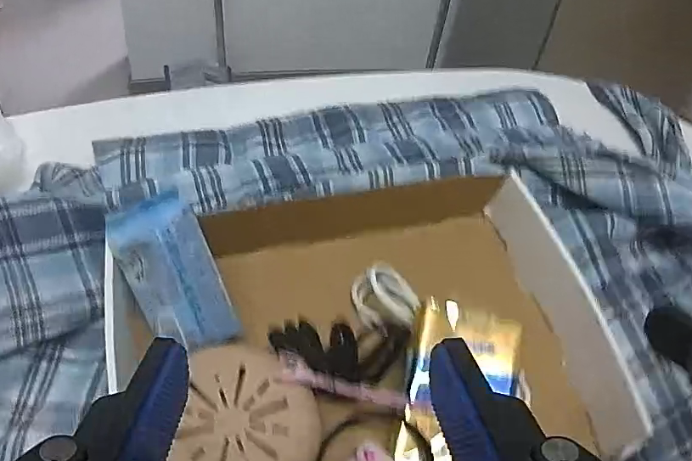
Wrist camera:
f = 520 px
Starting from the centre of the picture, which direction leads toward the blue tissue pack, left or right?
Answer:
Left
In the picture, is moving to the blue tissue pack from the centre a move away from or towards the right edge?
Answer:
Away from
